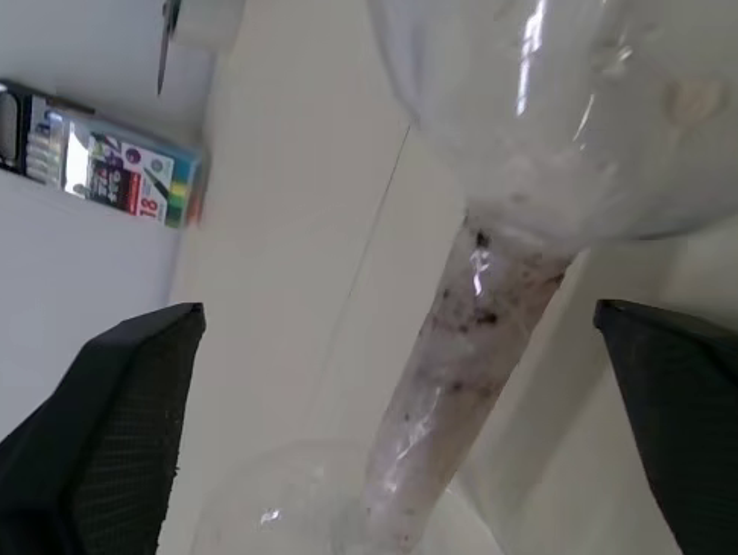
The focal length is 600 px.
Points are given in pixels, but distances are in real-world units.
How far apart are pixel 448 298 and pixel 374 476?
0.04 m

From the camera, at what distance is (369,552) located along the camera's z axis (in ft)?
0.46

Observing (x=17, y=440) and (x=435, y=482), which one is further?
(x=435, y=482)

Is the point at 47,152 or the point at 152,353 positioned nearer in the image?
the point at 152,353

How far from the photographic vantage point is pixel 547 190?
80 mm

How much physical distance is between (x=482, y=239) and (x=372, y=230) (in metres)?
0.13

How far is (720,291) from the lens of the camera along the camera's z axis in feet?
0.30

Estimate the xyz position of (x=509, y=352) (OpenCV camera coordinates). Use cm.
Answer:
(2.2, 1.2, 9.6)

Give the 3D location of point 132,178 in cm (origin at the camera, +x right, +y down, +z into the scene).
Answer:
(-20.6, -8.6, 51.3)

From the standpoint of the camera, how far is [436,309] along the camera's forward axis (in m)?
0.10

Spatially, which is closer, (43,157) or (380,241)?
(380,241)

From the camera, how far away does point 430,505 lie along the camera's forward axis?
0.12m

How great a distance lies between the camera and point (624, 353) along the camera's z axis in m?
0.09

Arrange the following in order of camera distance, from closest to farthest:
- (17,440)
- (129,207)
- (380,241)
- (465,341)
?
(17,440) → (465,341) → (380,241) → (129,207)

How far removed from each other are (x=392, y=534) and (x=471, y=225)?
0.07 metres

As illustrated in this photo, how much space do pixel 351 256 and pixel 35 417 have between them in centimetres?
17.1

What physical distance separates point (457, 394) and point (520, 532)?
0.04 meters

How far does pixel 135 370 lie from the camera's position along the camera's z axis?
0.230ft

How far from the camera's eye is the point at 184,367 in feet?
0.30

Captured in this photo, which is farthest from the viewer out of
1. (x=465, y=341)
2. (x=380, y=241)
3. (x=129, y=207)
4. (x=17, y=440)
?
(x=129, y=207)

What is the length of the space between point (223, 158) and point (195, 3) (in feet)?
0.39

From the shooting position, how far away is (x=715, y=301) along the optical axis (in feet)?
0.30

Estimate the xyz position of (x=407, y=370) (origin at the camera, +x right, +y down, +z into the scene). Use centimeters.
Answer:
(0.7, 1.7, 10.9)
